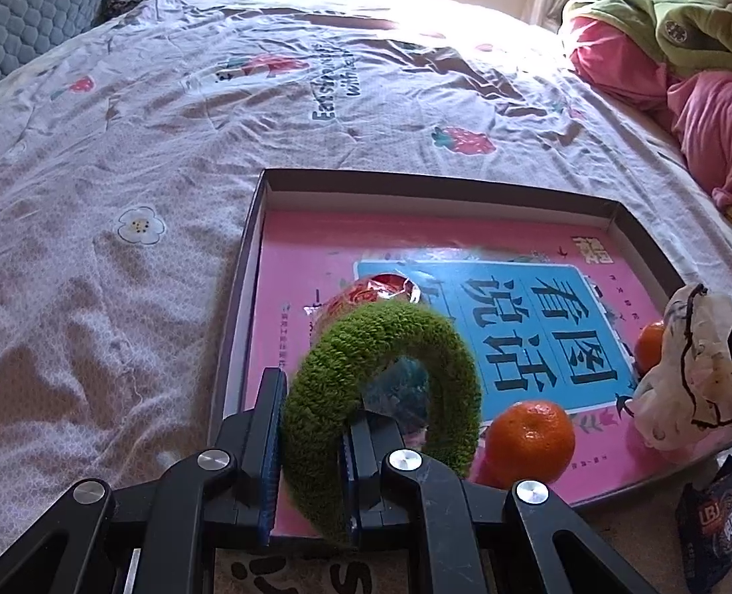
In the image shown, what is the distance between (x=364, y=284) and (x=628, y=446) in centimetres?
17.0

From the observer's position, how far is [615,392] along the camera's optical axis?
204 millimetres

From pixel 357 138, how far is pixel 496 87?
0.311 meters

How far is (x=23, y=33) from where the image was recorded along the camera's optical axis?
475 millimetres

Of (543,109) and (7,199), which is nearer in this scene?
(7,199)

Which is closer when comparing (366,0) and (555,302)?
(555,302)

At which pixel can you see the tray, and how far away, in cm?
[453,189], 28.9 cm

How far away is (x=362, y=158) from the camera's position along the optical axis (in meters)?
0.342

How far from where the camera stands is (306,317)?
21.6 centimetres

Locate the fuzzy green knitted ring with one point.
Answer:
(387, 384)

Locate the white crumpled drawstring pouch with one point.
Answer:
(692, 370)

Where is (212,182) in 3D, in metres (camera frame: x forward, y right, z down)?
(0.279, -0.112, -0.084)

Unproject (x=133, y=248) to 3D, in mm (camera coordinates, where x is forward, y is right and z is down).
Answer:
(219, -140, -28)

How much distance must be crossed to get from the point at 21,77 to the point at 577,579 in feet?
2.515

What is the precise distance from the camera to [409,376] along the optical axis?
147 mm

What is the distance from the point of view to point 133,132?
1.005 ft

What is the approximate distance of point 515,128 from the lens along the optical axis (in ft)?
1.475

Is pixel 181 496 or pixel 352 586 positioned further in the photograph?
pixel 352 586

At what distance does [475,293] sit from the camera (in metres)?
0.246

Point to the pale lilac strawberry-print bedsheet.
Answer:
(56, 219)

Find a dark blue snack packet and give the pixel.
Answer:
[716, 530]

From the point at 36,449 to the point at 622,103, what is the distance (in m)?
1.054
